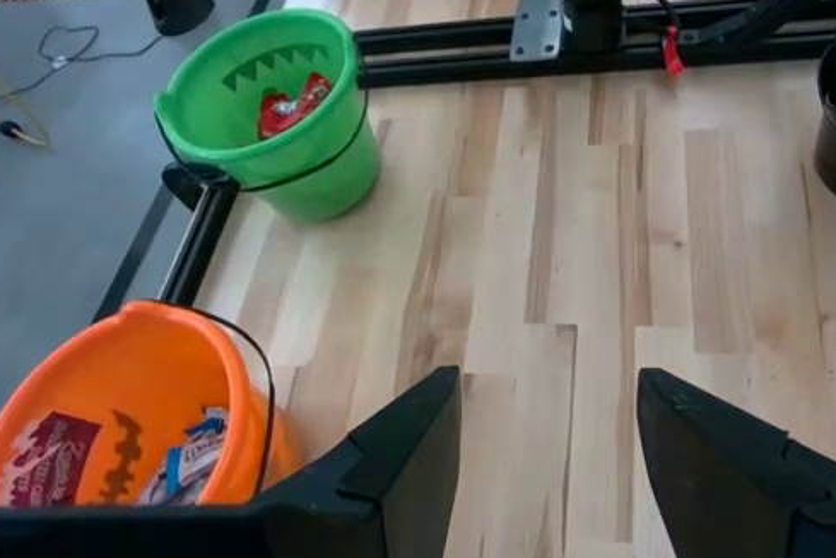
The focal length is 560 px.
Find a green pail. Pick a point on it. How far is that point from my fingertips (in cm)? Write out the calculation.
Where the fingertips would meet: at (552, 391), depth ≈ 11.0 cm
Green pail: at (288, 43), depth ≈ 50.3 cm
Ahead = object depth - fingertip depth = 50.3 - 11.0 = 39.3 cm
Right of the fingertips ≈ -20.5 cm
Down from the fingertips ≈ -24.8 cm
Straight-line distance = √(ahead² + right² + down²) = √(39.3² + (-20.5)² + (-24.8)²) = 50.8 cm
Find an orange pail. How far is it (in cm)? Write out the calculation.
Pixel: (106, 403)
Opposite edges: (7, 405), (265, 400)
Apparent size = √((265 - 7)² + (405 - 400)²) = 258 px
True size ≈ 16.1 cm
Distance from the camera = focal length × true size / apparent size = 560 × 16.1 / 258 = 34.9 cm
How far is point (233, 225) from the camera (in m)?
0.560
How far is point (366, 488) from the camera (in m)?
0.061
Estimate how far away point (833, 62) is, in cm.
39.3
